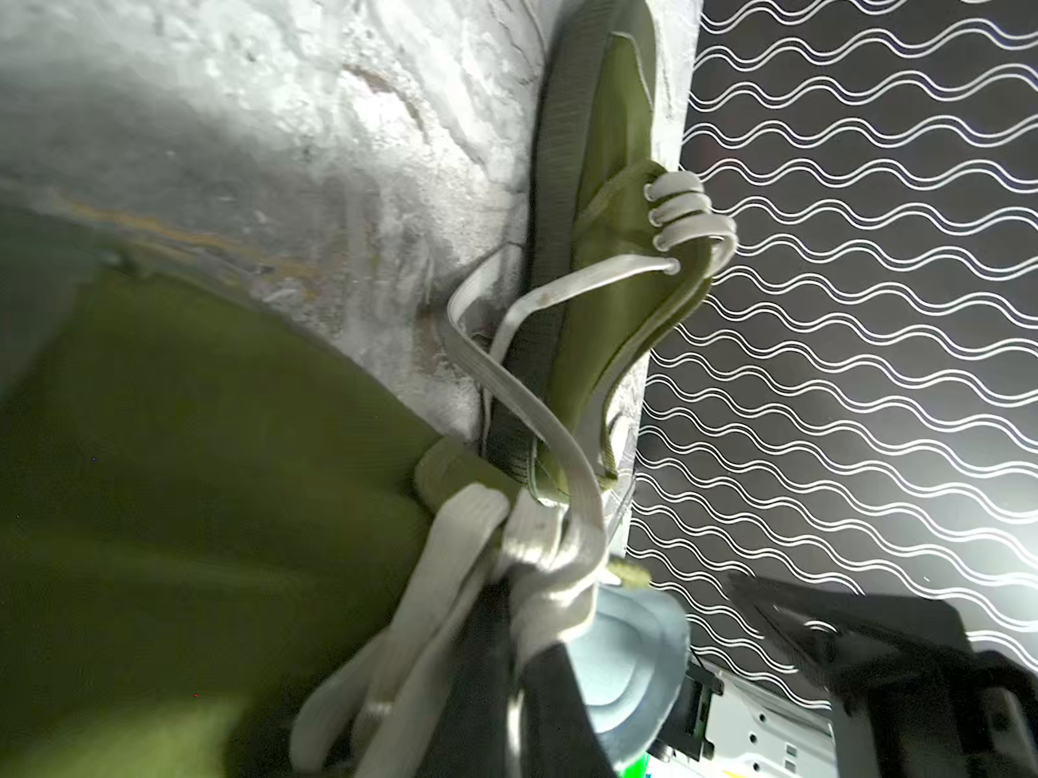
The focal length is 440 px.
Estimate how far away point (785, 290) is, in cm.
58.0
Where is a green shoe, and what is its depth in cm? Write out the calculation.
Pixel: (635, 244)
Edge pixels: (533, 223), (725, 263)
Size in the image = √((725 − 533)² + (263 − 223)²) = 196 px
Physical size ≈ 9.5 cm
Depth = focal length × physical size ÷ size in the image = 440 × 9.5 ÷ 196 = 21.3 cm
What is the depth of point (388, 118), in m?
0.14
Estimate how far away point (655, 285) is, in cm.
21.4
